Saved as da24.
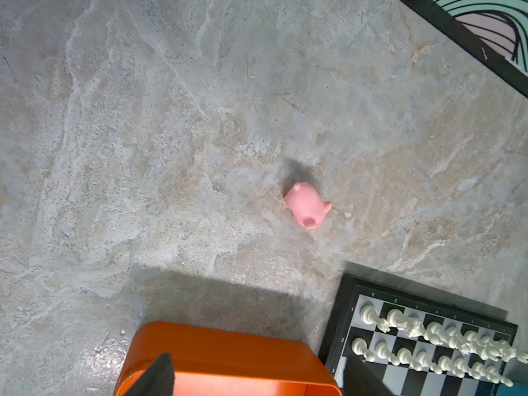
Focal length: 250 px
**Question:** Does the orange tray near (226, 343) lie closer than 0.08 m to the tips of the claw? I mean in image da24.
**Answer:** no

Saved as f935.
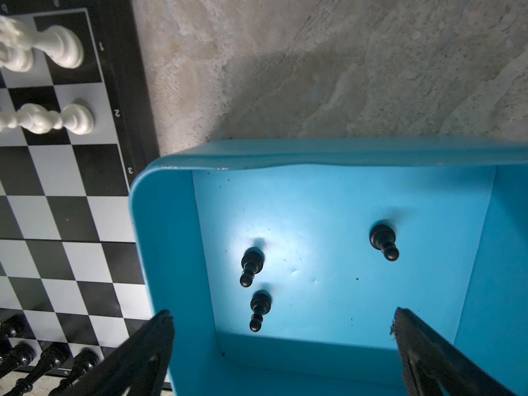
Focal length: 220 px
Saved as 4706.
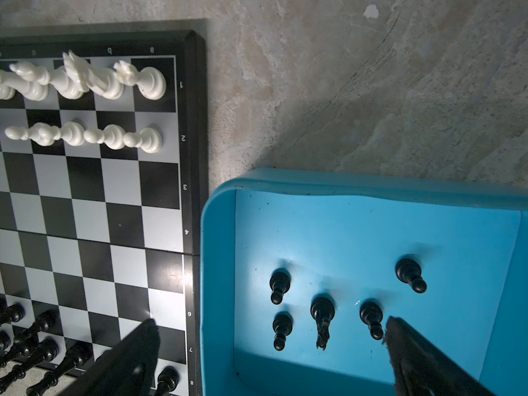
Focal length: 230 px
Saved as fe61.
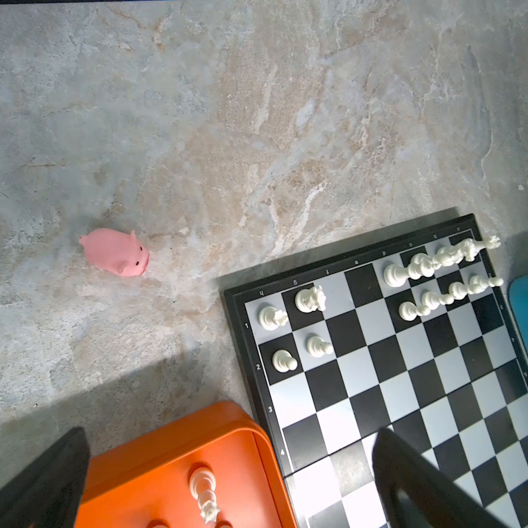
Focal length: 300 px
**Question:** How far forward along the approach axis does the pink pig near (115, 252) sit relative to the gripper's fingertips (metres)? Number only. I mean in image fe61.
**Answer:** 0.140

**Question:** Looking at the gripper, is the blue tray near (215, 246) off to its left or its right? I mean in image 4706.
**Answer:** left

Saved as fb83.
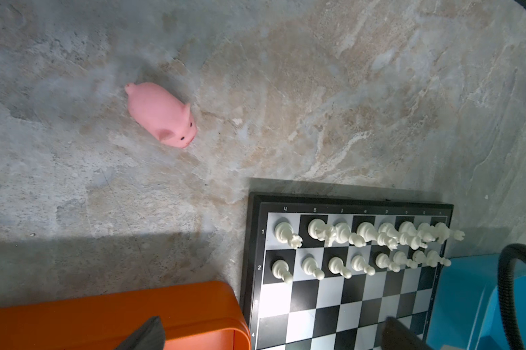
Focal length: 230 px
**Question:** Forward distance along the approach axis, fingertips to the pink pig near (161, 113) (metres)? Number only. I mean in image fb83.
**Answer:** 0.099

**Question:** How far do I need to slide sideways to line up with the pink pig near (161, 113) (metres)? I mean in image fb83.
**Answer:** left: 0.072

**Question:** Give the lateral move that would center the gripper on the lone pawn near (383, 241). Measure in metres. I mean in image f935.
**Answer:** right: 0.063

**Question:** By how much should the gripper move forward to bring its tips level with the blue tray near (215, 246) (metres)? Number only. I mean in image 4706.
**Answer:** 0.049

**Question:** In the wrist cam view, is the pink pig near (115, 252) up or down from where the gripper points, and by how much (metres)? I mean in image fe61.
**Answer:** up: 0.002

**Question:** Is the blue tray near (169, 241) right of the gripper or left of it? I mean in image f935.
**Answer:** left

